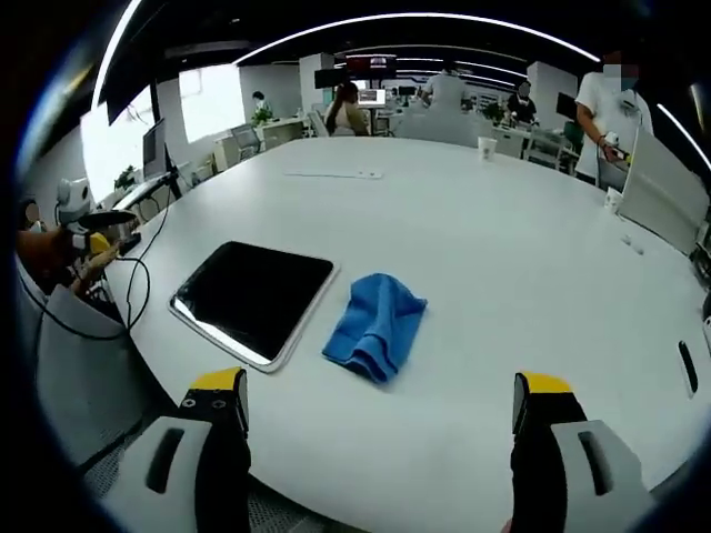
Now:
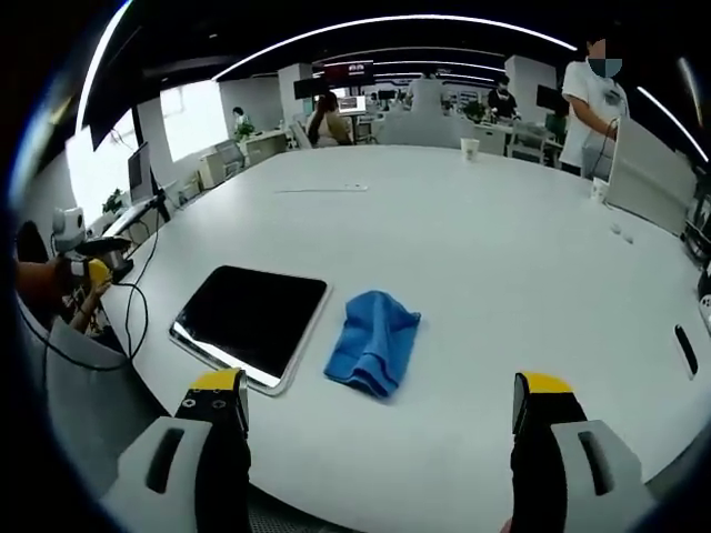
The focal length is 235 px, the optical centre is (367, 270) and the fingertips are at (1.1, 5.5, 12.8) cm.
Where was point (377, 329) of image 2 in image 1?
[381, 312]
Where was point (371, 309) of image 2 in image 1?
[377, 291]
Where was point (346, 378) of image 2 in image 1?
[344, 359]
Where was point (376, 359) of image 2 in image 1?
[377, 340]
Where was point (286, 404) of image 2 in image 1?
[281, 383]
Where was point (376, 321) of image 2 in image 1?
[380, 304]
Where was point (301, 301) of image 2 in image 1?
[306, 280]
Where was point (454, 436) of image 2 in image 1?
[453, 431]
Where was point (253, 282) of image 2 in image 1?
[259, 259]
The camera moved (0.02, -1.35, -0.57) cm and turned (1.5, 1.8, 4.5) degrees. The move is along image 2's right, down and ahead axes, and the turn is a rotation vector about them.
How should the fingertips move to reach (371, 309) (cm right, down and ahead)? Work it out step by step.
Match in image 1: (377, 291)
Lens distortion: small
With the camera's turn undone = (377, 291) rotated by (-1.5, -1.8, -4.5) degrees = (371, 297)
Parallax in y = 297 - 309 = -12 px
Pixels from centre = 297 - 270 = 27 px
Depth = (focal length × move down - pixels from centre × move ahead) / parallax = (235 × (-1.35) - 27 × (-0.57)) / (-12) = (-317.25 - (-15.39)) / (-12) = -301.86 / (-12) = 25.2 cm
Right of the camera = (x - centre x) × depth / focal length = (371 - 367) × 25.2 / 235 = 0.4 cm
Down from the camera = (y - centre y) × depth / focal length = (309 - 270) × 25.2 / 235 = 4.2 cm
From the fingertips = (right, down, depth) - fingertips = (0.4, 4.2, 25.2) - (1.1, 5.5, 12.8) = (-0.7, -1.3, 12.4) cm
Is that point where the fingertips would close? no
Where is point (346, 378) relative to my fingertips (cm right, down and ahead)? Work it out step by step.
Match in image 1: (344, 359)
Lens distortion: too large to triangulate
Depth ≈ 20.2 cm
Right of the camera ≈ -2.0 cm
Down from the camera ≈ 10.1 cm
From the fingertips = (right, down, depth) - fingertips = (-2.0, 10.1, 20.2) - (1.1, 5.5, 12.8) = (-3.1, 4.6, 7.4) cm
Is that point where the fingertips would close? no
